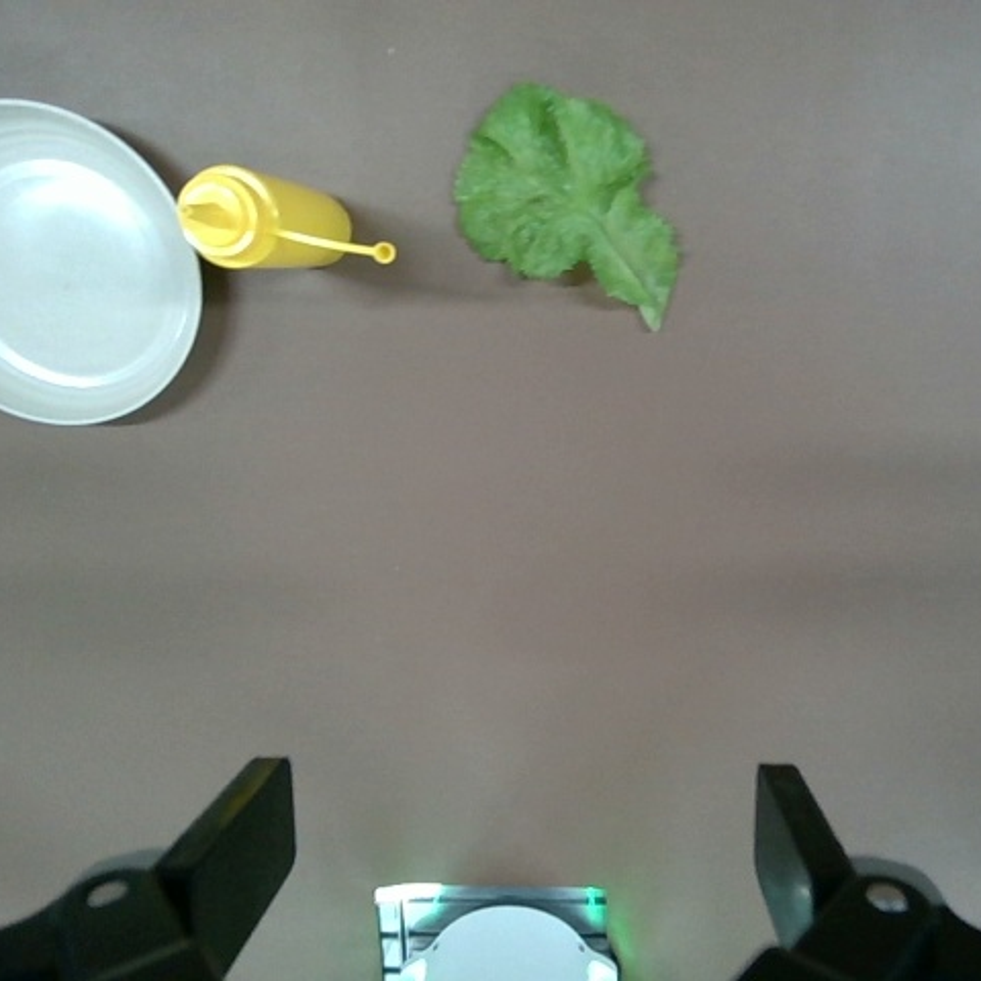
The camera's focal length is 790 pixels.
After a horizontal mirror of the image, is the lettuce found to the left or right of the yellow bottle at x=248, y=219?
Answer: Left
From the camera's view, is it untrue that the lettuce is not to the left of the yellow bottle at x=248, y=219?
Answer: No
